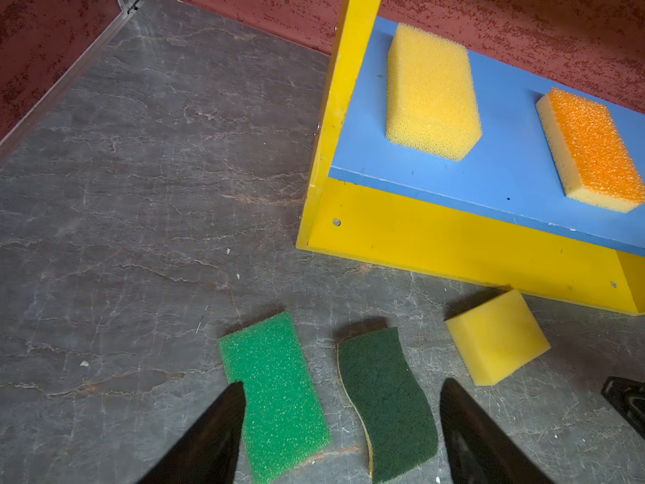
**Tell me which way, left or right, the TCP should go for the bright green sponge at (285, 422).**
Left.

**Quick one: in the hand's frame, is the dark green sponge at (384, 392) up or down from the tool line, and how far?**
15 cm down.

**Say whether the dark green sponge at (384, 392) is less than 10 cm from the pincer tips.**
No.

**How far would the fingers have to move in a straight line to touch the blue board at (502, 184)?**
Roughly 22 cm.

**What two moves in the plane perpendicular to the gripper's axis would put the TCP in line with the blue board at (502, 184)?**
14 cm to the right, 2 cm up.

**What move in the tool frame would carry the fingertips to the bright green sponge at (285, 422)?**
5 cm to the left, 15 cm down, 8 cm forward.

